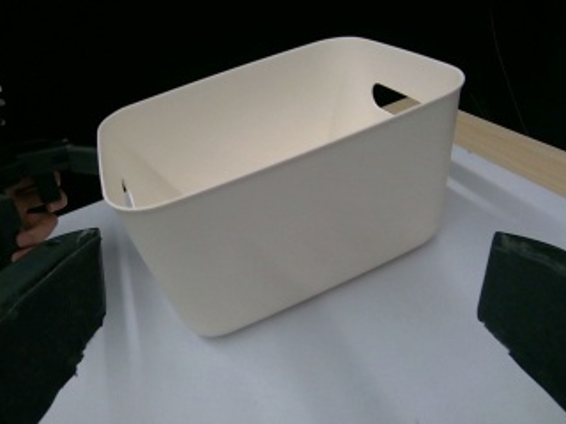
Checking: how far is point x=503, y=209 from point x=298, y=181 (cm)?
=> ~23.5 cm
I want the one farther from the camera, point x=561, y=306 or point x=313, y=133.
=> Point x=313, y=133
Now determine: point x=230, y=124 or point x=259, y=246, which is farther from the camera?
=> Point x=230, y=124
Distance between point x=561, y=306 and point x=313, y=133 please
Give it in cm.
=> ~38.7 cm
